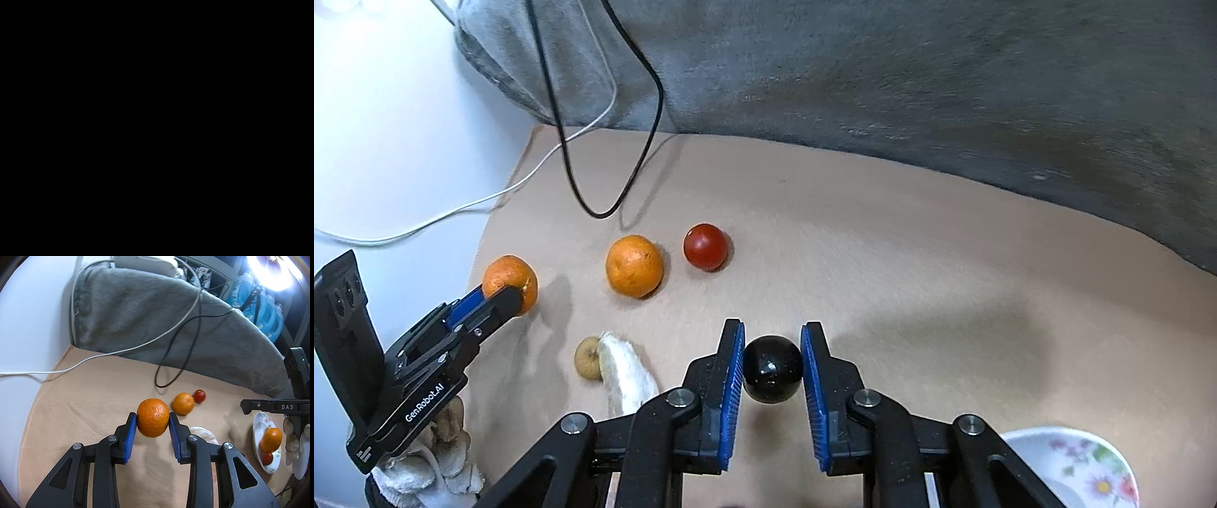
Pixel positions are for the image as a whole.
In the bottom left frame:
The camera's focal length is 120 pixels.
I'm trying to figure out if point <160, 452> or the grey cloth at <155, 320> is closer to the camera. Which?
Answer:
Point <160, 452>
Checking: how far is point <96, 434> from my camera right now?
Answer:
139 millimeters
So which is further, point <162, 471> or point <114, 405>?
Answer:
Point <114, 405>
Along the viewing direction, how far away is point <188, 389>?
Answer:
244 millimeters
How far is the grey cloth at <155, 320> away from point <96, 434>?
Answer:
214 millimeters
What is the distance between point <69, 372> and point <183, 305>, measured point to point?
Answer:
247 millimeters
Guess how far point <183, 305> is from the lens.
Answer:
174 millimeters
